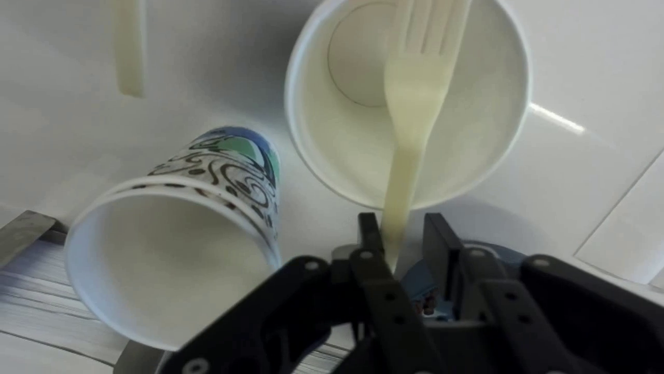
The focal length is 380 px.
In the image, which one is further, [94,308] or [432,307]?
[432,307]

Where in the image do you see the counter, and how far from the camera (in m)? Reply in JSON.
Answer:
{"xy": [586, 63], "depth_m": 0.239}

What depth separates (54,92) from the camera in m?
0.245

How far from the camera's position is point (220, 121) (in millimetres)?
256

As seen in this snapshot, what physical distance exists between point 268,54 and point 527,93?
6.17 inches

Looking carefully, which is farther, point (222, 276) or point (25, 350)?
point (25, 350)

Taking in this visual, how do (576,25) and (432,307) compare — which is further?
(432,307)

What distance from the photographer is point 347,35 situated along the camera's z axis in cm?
22.8

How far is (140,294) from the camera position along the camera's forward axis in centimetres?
18.0

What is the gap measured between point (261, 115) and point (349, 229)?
112 mm

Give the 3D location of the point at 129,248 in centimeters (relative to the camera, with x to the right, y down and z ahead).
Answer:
(-9.2, 2.6, 17.0)

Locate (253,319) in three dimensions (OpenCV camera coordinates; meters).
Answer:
(-0.020, 0.033, 0.096)

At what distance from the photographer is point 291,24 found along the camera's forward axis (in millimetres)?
227

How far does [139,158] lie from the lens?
0.268 m

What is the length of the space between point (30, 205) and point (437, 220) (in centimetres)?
29.9

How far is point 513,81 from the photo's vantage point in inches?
5.28

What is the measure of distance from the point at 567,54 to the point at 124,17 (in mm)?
243

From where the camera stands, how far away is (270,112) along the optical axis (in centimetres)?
25.2
